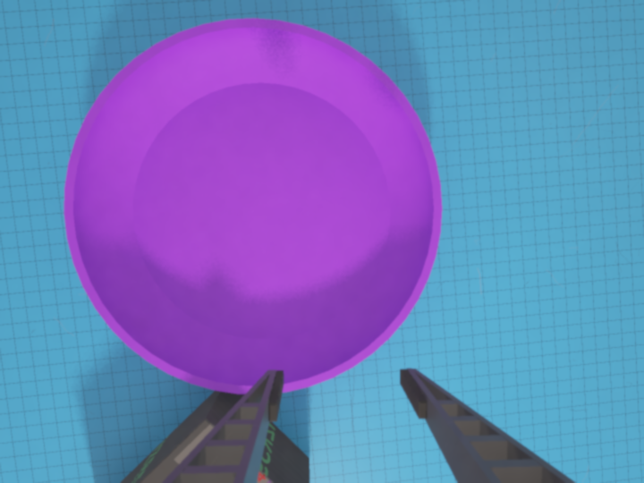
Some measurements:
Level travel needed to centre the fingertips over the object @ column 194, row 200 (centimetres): 7 cm
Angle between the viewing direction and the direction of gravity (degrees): 3°
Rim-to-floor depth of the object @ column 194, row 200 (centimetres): 2 cm
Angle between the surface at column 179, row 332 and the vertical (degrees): 49°
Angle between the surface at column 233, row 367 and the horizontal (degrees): 52°
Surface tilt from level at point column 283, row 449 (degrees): 90°
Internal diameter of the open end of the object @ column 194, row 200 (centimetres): 18 cm
